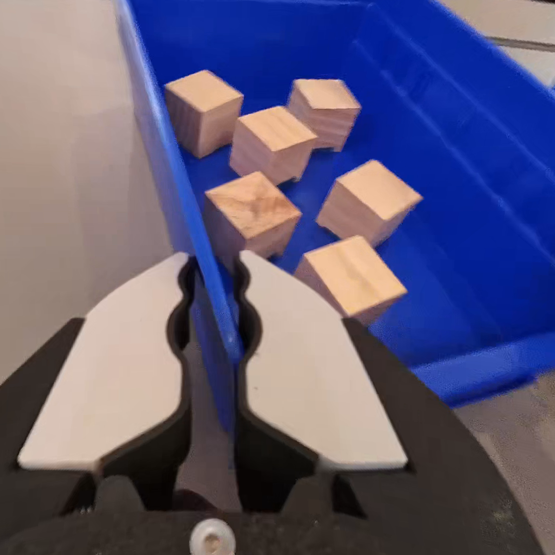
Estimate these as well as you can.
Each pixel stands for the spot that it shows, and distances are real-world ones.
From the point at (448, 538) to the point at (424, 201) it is 26 cm.
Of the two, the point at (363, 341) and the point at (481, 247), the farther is the point at (481, 247).
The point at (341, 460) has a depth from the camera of 7 cm.
